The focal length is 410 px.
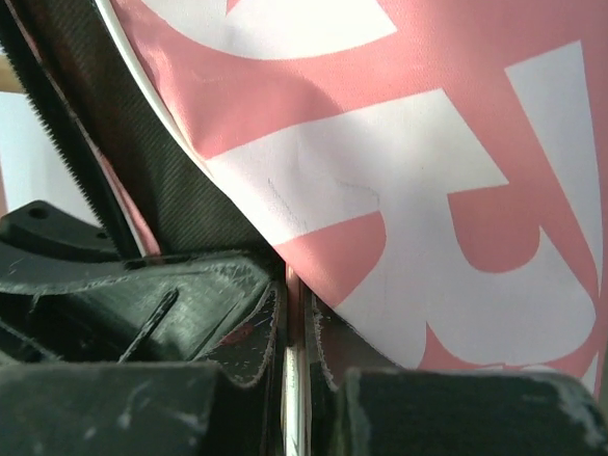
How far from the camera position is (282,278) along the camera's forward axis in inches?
5.53

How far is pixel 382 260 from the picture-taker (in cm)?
12.5

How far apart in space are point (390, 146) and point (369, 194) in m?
0.02

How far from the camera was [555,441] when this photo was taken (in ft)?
0.10

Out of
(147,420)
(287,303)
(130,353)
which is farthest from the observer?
(130,353)

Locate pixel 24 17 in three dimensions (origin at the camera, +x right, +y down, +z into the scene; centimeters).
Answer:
(-8.7, -6.6, 12.7)

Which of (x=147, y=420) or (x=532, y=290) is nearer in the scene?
(x=147, y=420)

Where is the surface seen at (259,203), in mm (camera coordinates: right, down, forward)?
(-13, -7, 118)

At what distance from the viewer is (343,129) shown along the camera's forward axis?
12.2 centimetres

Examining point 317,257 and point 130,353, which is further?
point 130,353

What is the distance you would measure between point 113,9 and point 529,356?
0.560 feet

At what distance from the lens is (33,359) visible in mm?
151

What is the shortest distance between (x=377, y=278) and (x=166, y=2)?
0.10 m

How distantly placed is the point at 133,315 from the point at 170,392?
0.439ft

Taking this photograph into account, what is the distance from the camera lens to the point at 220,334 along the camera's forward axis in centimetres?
14.9

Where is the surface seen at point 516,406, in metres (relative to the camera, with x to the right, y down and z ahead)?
(0.017, 0.015, 0.032)

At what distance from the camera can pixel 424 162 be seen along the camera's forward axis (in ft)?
0.41

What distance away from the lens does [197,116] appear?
119 mm

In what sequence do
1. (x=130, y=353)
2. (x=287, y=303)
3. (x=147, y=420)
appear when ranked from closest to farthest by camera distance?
(x=147, y=420) < (x=287, y=303) < (x=130, y=353)

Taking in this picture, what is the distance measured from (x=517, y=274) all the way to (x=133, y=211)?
13.6 centimetres

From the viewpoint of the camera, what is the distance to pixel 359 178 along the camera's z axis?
0.403 ft

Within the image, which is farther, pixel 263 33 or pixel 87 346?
pixel 87 346
